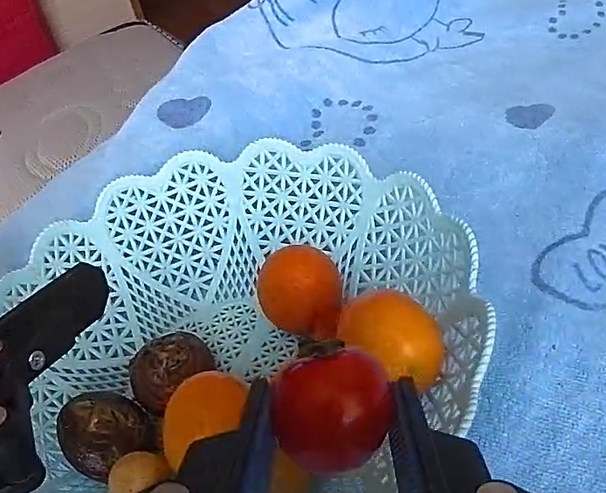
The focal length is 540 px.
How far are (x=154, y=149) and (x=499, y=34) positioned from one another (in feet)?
0.986

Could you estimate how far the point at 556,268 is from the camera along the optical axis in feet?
0.754

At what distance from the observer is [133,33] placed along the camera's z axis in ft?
6.986

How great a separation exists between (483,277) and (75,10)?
3.615 meters

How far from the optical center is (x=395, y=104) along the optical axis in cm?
35.7

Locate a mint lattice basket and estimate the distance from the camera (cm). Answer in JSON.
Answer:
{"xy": [197, 204], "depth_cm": 27.8}

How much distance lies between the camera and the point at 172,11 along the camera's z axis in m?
3.836

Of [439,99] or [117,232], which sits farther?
[439,99]

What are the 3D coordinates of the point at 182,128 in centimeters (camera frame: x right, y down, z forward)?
(-7.7, -7.5, 32.9)

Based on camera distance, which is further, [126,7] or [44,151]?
[126,7]

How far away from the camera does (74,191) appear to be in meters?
0.309

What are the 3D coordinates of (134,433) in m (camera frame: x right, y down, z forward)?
(-0.068, 0.074, 0.199)

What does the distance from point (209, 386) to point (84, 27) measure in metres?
3.616

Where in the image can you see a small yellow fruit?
[138, 474]

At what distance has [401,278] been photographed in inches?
8.90

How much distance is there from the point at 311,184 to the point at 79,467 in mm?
168

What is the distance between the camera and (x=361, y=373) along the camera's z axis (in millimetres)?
110

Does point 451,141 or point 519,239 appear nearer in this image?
point 519,239

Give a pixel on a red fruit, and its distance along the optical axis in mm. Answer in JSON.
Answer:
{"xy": [332, 407], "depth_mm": 106}

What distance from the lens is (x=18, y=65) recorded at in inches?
109.66
